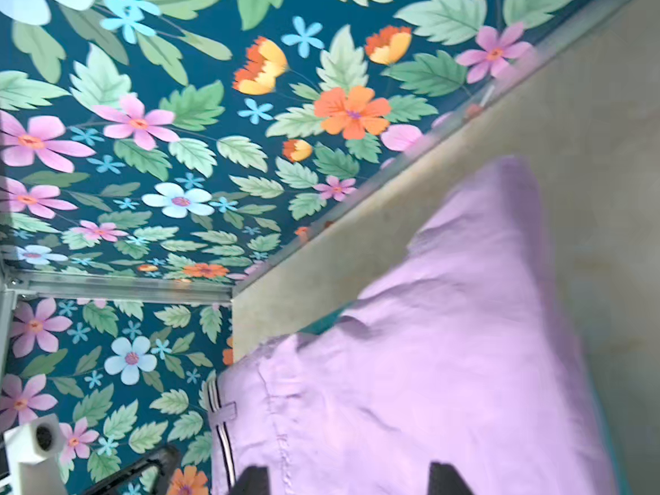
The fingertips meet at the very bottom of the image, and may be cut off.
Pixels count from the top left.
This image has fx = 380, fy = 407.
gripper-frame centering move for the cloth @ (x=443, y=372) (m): 0.06 to the right, 0.04 down
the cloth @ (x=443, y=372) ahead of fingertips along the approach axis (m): 0.08
